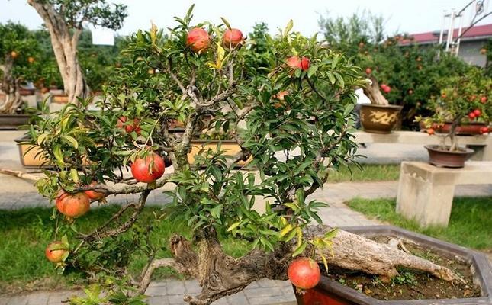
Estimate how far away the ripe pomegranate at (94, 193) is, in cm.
152.2
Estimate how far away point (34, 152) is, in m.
3.520
